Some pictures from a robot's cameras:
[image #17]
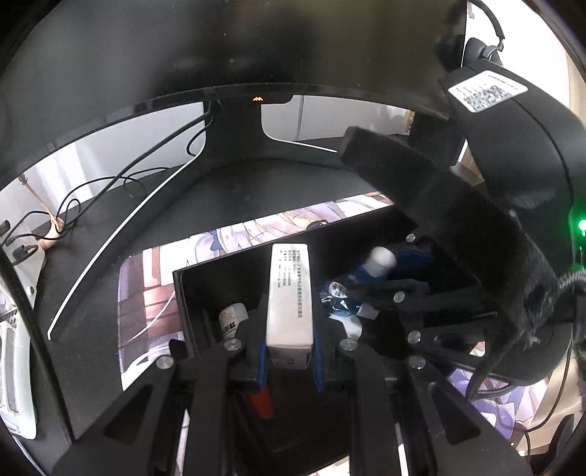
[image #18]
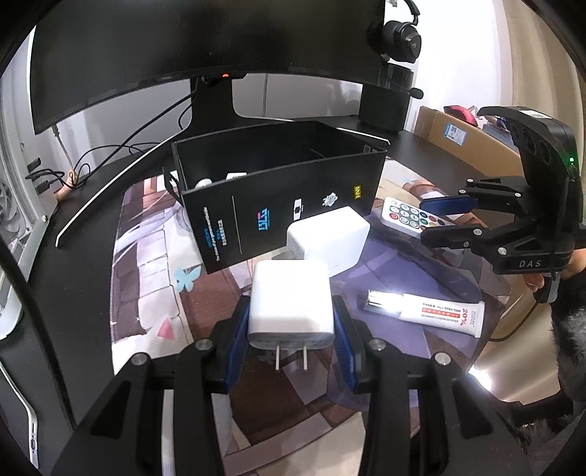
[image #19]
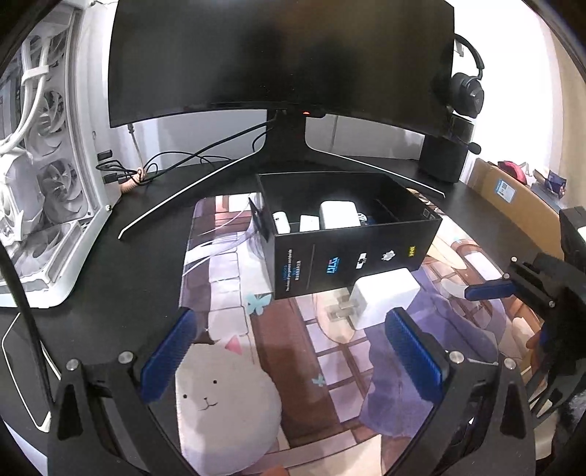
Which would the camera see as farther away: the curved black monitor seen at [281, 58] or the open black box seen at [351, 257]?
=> the curved black monitor
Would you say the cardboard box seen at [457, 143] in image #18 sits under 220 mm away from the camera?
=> Nope.
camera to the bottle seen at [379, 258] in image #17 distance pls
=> Its depth is about 139 mm.
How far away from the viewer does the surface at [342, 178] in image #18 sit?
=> It's 177 mm away.
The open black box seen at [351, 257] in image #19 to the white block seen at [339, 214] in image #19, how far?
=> Close to 72 mm.
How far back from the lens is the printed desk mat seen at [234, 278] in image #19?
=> Somewhere near 222 mm.
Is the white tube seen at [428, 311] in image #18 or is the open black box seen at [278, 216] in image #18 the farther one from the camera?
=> The open black box, by depth.
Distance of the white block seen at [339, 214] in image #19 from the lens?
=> Around 246 mm.
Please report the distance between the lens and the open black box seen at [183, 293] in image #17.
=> Maybe 108 mm.
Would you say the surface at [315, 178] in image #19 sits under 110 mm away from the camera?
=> Nope.
